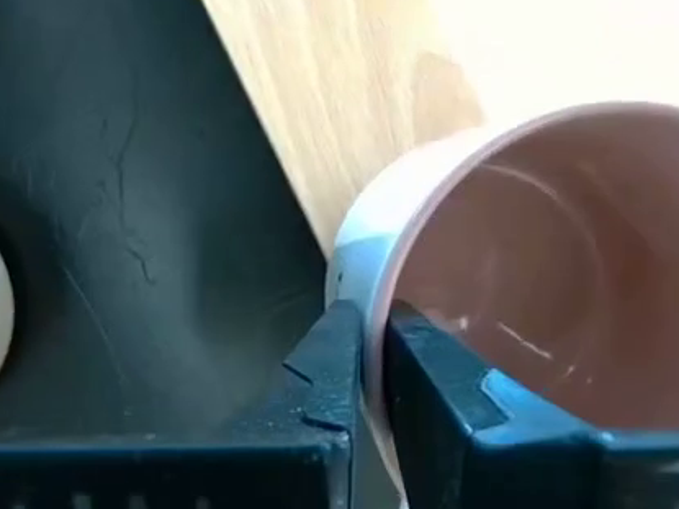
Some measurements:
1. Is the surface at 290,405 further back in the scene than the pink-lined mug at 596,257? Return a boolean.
False
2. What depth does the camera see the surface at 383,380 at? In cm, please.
~10.0 cm
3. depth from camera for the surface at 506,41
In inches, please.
~7.3 in
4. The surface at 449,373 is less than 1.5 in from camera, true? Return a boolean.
False
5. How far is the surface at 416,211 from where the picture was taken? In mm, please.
~93 mm
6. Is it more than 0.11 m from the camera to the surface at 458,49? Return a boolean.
True
